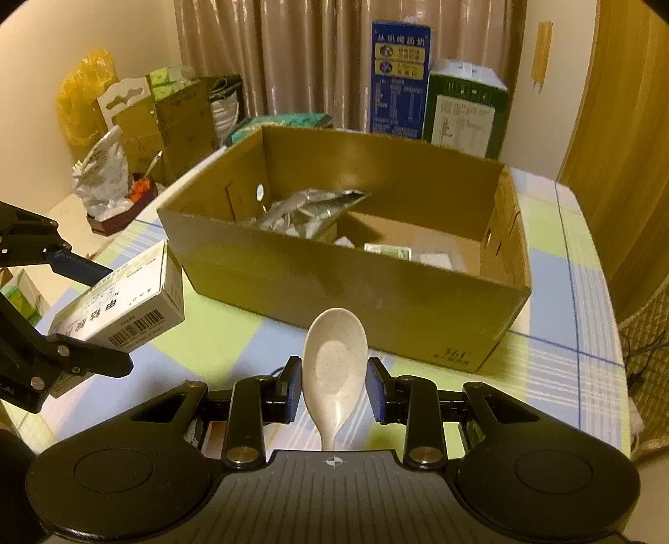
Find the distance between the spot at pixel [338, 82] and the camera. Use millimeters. About 1254 millimeters.
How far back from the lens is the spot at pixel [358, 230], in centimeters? 43.0 centimeters, roughly.
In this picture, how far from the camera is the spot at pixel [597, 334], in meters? 0.301 meters or so.
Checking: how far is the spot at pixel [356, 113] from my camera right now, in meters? Roughly 1.374 meters from the viewpoint.
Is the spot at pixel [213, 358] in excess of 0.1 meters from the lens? Yes
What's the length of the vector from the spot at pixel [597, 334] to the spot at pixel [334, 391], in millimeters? Around 383 millimeters.
